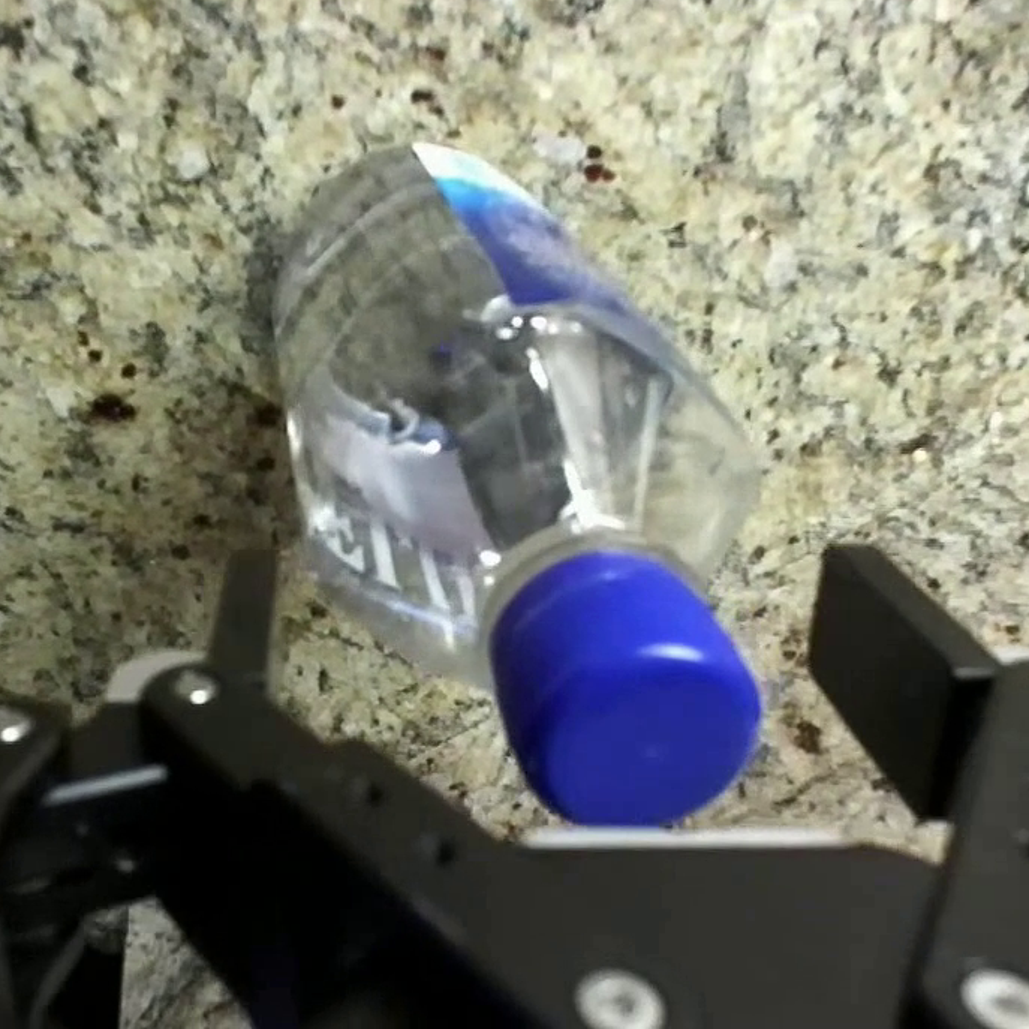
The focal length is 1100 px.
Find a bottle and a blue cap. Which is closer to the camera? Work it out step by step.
Bottle: at (530, 469), depth ≈ 14.8 cm
Blue cap: at (623, 682), depth ≈ 11.5 cm
Comparison: 11.5 < 14.8
Closer: blue cap
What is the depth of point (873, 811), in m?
0.259
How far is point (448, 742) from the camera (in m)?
0.359
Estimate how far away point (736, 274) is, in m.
0.296
